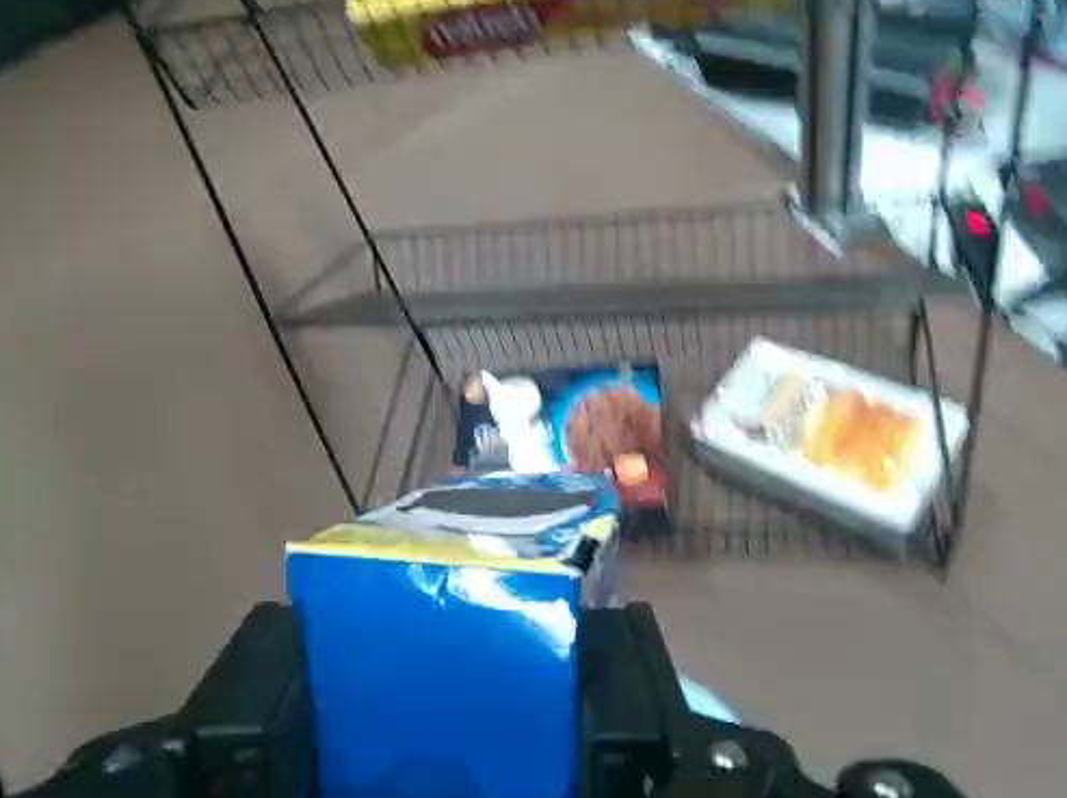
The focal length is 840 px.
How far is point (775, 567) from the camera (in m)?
0.578
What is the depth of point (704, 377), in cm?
69.0
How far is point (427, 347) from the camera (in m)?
0.796
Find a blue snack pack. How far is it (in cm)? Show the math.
Pixel: (436, 604)
Opposite edges: (308, 670), (576, 670)
Span in pixels = 576 − 308 = 268 px
Physical span ≈ 4.1 cm
Distance = focal length × physical span / span in pixels = 840 × 4.1 / 268 = 12.9 cm
